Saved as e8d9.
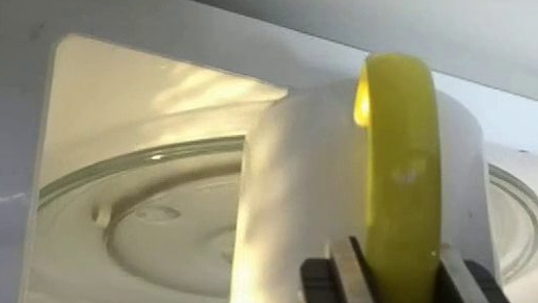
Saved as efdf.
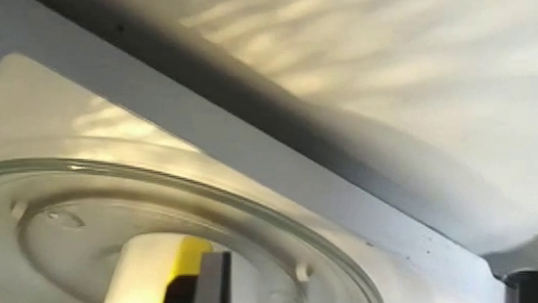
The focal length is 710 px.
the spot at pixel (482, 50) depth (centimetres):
29.5
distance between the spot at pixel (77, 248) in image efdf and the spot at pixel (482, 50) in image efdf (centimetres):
24.8
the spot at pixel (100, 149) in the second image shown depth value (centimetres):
32.7
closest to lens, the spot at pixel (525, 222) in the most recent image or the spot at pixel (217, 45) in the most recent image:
spot at pixel (217, 45) in the most recent image
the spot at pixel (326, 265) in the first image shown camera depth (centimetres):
15.8
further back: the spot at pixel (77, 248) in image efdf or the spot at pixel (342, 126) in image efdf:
spot at pixel (77, 248) in image efdf
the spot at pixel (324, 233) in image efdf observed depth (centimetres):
35.0
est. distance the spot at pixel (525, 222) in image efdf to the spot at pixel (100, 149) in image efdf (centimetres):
23.0
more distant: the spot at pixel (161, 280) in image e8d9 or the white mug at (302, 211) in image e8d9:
spot at pixel (161, 280) in image e8d9
